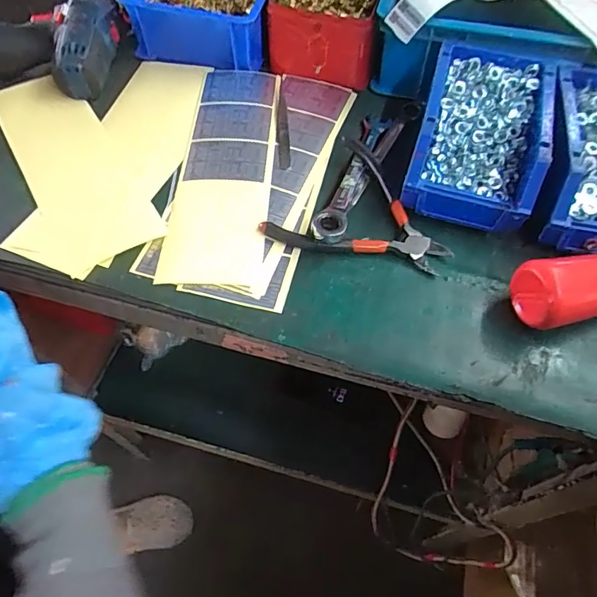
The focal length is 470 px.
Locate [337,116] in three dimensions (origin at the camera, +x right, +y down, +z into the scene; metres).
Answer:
(0.040, -0.188, 0.488)

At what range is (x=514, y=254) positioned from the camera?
397mm

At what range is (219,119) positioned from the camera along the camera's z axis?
47.2 cm

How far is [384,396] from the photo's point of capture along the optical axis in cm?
75.3

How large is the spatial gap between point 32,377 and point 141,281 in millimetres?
119

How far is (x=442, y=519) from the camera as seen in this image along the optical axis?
28.19 inches

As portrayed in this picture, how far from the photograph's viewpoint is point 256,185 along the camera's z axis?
427mm

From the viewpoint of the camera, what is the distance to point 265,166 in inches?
17.48

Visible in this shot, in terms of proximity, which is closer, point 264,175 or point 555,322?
point 555,322

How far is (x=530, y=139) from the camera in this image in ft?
1.29

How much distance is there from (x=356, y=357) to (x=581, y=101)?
30.6cm

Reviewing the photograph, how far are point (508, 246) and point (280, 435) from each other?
49.2cm

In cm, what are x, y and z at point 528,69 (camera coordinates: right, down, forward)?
(20.4, -20.3, 41.9)

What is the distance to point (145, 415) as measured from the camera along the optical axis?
0.77m

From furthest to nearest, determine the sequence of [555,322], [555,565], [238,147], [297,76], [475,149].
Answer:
[555,565], [297,76], [238,147], [475,149], [555,322]

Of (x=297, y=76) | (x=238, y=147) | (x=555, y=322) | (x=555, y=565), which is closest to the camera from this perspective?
(x=555, y=322)

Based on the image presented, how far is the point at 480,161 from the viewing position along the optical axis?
1.307 ft

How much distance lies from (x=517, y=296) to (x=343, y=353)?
0.452ft

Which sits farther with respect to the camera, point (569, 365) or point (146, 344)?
point (146, 344)

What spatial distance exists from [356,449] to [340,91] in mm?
511

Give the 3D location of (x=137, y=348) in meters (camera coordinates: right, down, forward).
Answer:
(-0.280, 0.087, 0.822)

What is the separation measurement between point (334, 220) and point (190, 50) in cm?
28.6

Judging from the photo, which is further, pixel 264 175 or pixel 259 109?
pixel 259 109
